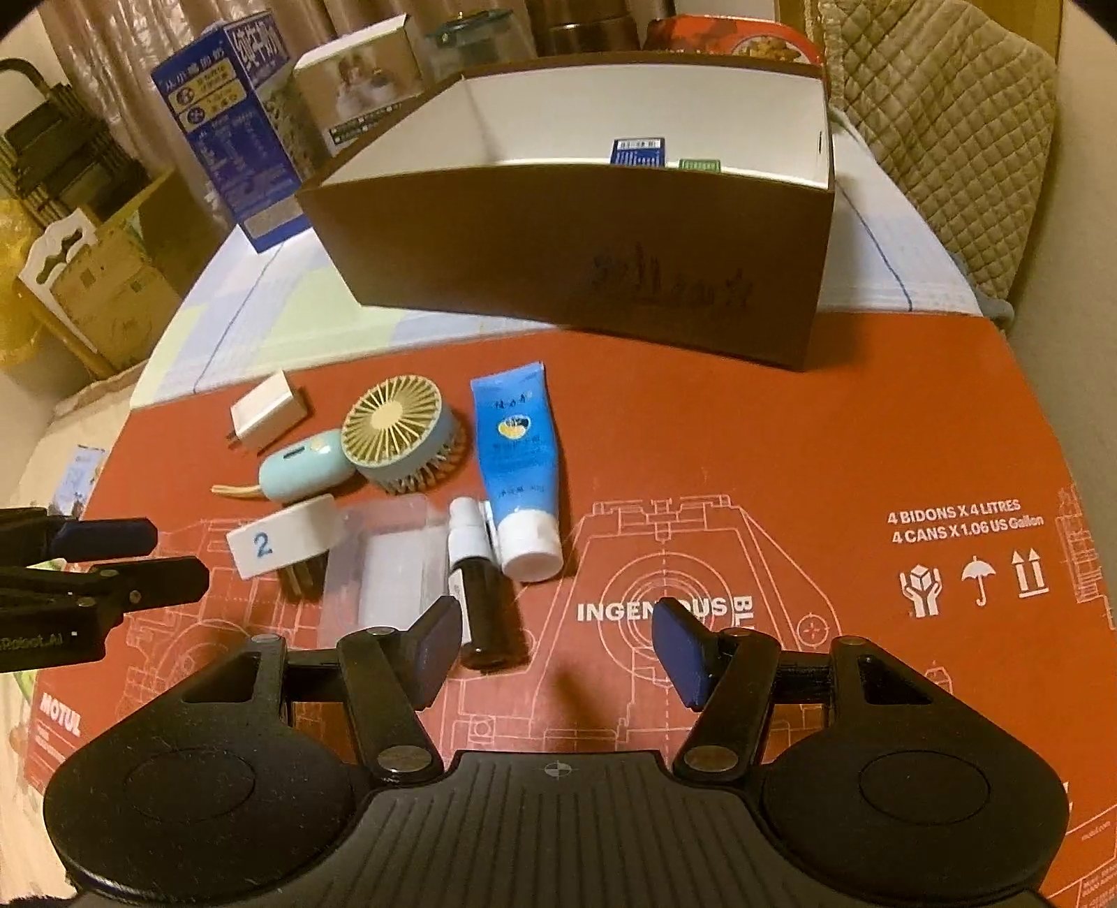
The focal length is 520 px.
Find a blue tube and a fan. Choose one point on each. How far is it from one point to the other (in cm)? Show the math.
Blue tube: pixel (517, 445), depth ~ 27.6 cm
Fan: pixel (401, 433), depth ~ 26.8 cm
Difference across the image ~ 6.2 cm
Depth difference = 27.6 - 26.8 = 0.8 cm
Straight-line distance = sqrt(difference across the image**2 + depth difference**2) = sqrt(6.2**2 + 0.8**2) = 6.3 cm
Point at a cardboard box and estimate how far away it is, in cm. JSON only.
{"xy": [494, 187], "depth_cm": 24.2}
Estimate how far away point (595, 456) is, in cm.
27.6
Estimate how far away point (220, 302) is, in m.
0.468
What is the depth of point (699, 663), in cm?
9.2
